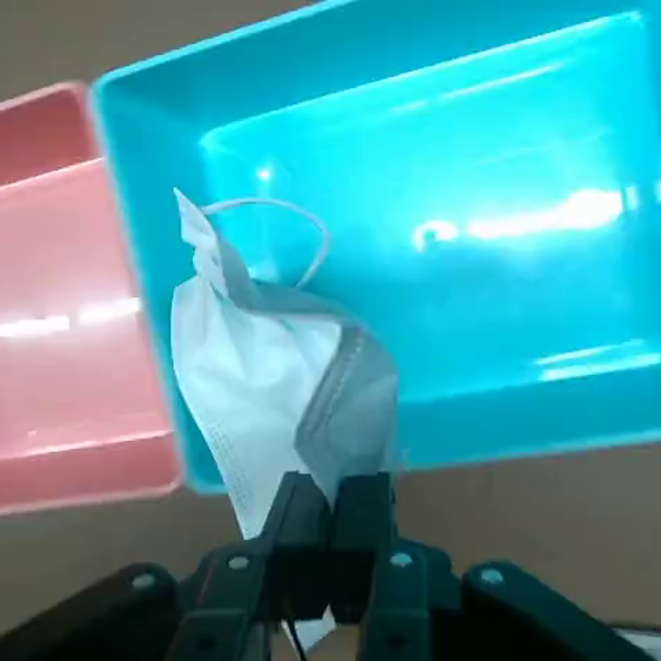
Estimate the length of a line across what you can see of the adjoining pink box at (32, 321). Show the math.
True size ≈ 24.4 cm
Endpoints: (7, 102), (54, 504)
Size in pixels = √((54 - 7)² + (504 - 102)²) = 405 px
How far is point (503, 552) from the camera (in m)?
0.39
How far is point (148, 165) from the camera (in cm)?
31.8
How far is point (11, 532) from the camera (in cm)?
48.2
